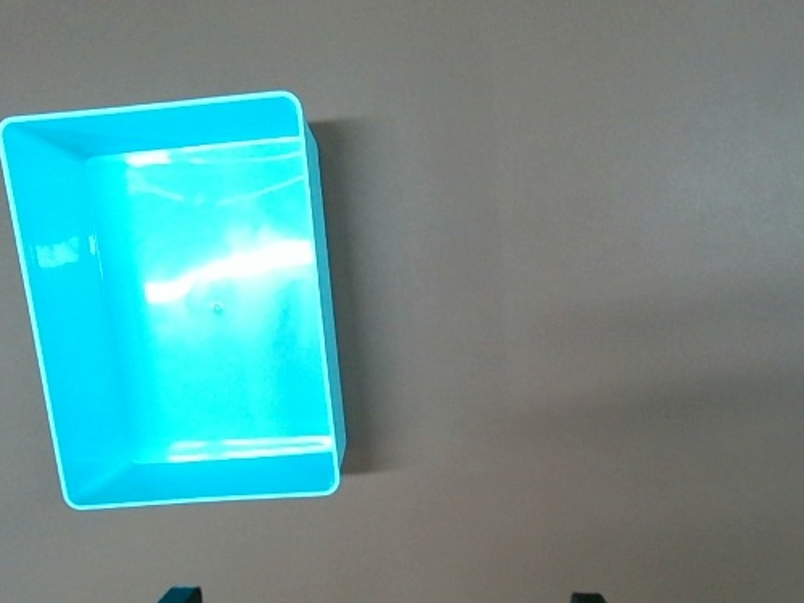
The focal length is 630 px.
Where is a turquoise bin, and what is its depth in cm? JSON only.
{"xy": [169, 221], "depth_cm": 58.3}
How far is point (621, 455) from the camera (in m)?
0.611
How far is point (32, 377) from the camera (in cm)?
61.4
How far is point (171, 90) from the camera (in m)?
0.564
